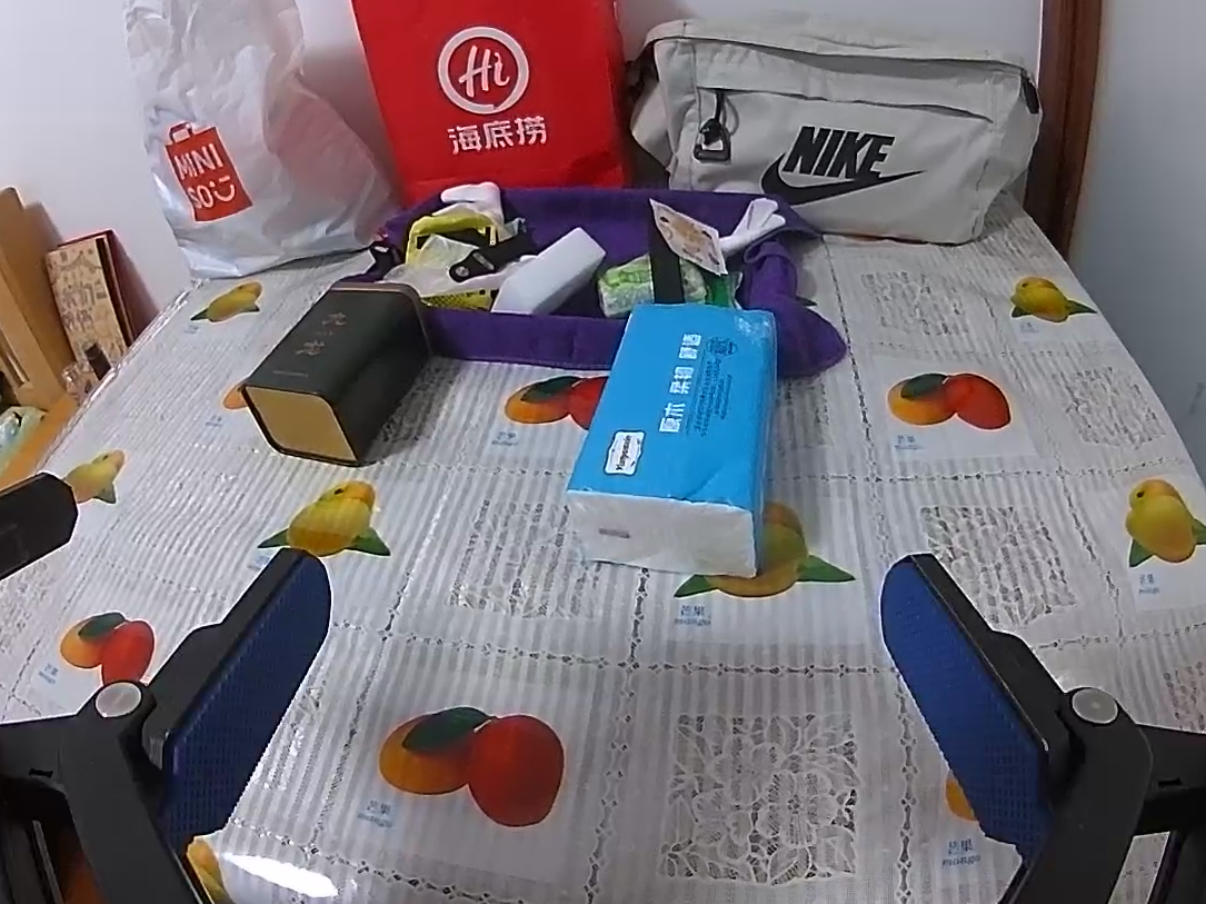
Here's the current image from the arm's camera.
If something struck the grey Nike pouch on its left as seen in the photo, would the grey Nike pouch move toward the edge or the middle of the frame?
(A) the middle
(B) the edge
(B)
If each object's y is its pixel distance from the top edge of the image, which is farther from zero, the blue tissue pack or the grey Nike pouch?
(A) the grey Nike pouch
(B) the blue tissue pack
(B)
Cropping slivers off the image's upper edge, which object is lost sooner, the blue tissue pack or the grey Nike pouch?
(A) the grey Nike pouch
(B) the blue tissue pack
(A)
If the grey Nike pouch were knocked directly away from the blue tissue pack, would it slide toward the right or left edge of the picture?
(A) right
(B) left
(A)
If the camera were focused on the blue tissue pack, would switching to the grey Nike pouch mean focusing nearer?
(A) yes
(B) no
(B)
